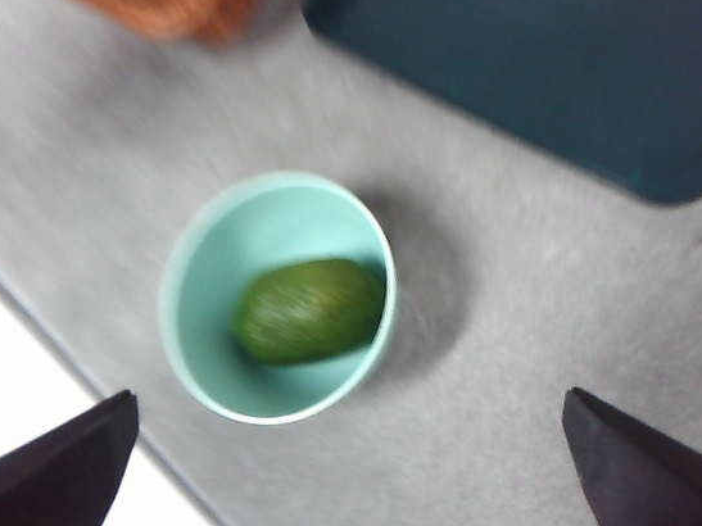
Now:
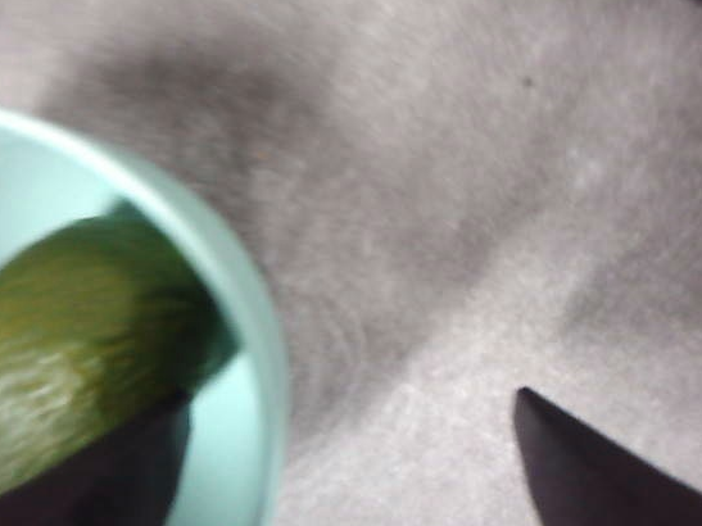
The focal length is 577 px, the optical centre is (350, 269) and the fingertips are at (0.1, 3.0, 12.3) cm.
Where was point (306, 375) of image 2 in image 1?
[402, 343]
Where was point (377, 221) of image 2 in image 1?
[449, 267]
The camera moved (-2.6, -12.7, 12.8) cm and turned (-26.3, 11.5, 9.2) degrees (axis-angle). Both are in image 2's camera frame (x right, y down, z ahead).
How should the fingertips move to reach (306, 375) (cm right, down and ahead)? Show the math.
In image 1: (402, 343)
Lens distortion: small
Without the rotation = (402, 343) rotated by (26.3, -11.5, -9.2) degrees = (273, 70)
Disparity in y = 70 - 375 = -305 px
Pixels from centre = 70 - 269 = -199 px
Depth = (focal length * move down - pixels from centre * move ahead) / disparity = (577 * (-12.7) - (-199) * 12.8) / (-305) = (-7327.9 - (-2547.2)) / (-305) = -4780.7 / (-305) = 15.7 cm
Right of the camera = (x - centre x) * depth / focal length = (306 - 350) * 15.7 / 577 = -1.2 cm
Down from the camera = (y - centre y) * depth / focal length = (375 - 269) * 15.7 / 577 = 2.9 cm
Offset = (right, down, depth) - fingertips = (-1.2, 2.9, 15.7) - (0.1, 3.0, 12.3) = (-1.3, -0.1, 3.4) cm
Between the fingers? no
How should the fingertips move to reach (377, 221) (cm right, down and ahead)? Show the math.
In image 1: (449, 267)
Lens distortion: small
Without the rotation = (449, 267) rotated by (26.3, -11.5, -9.2) degrees = (310, -25)
Disparity in y = -25 - 221 = -246 px
Pixels from centre = -25 - 269 = -294 px
Depth = (focal length * move down - pixels from centre * move ahead) / disparity = (577 * (-12.7) - (-294) * 12.8) / (-246) = (-7327.9 - (-3763.2)) / (-246) = -3564.7 / (-246) = 14.5 cm
Right of the camera = (x - centre x) * depth / focal length = (377 - 350) * 14.5 / 577 = 0.7 cm
Down from the camera = (y - centre y) * depth / focal length = (221 - 269) * 14.5 / 577 = -1.2 cm
Offset = (right, down, depth) - fingertips = (0.7, -1.2, 14.5) - (0.1, 3.0, 12.3) = (0.6, -4.2, 2.2) cm
Between the fingers? no
